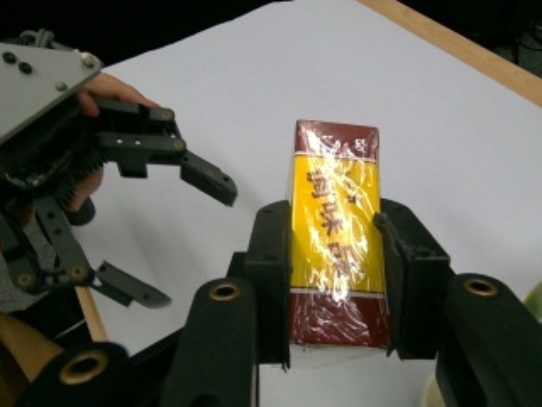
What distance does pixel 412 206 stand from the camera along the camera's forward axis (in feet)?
1.141

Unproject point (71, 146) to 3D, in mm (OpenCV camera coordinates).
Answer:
(-110, -32, 212)

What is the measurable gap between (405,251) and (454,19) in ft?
5.771

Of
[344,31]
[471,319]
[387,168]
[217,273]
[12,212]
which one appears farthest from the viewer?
[344,31]

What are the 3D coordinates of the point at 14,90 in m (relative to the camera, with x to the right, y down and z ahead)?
(-0.114, -0.050, 0.172)

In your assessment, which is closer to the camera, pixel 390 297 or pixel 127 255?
pixel 390 297

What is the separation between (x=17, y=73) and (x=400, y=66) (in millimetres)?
430

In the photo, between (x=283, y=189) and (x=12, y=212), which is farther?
(x=283, y=189)

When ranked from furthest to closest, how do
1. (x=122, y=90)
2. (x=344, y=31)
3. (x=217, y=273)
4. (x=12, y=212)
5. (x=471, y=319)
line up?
(x=344, y=31) → (x=217, y=273) → (x=122, y=90) → (x=12, y=212) → (x=471, y=319)

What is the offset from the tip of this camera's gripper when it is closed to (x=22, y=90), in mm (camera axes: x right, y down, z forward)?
(-128, -57, 62)

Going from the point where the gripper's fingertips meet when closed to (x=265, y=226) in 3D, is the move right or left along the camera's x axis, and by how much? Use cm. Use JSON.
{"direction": "left", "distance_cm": 1.9}

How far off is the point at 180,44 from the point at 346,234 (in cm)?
53.3

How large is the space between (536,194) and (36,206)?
1.325 ft

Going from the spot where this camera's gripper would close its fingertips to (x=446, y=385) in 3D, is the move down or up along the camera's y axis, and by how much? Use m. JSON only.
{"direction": "down", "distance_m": 0.030}

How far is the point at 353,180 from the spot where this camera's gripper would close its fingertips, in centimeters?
1.7

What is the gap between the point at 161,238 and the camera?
36.1 centimetres

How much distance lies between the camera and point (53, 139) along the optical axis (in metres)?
0.206

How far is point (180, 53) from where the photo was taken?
538 mm

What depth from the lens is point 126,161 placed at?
9.01 inches

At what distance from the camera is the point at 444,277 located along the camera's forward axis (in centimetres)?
7.5

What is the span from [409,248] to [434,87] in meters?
0.430

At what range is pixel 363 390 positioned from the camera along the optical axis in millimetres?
263

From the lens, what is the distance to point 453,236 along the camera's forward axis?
0.324m

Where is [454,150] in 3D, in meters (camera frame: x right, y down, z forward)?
(0.198, -0.057, 0.381)

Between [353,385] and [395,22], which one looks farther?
[395,22]

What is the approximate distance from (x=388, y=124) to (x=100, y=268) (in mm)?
335

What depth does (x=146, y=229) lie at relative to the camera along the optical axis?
1.208 ft
